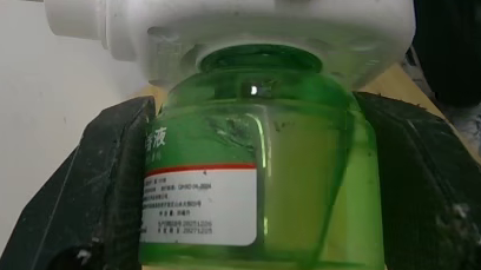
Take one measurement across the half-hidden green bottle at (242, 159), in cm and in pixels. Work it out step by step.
Actual size ≈ 3.8 cm
Endpoints: (146, 154), (376, 166)
Size in the image = √((376 - 146)² + (166 - 154)²) = 230 px
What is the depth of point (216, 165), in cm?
7.0
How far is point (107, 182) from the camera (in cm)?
6.7
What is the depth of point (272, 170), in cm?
6.8
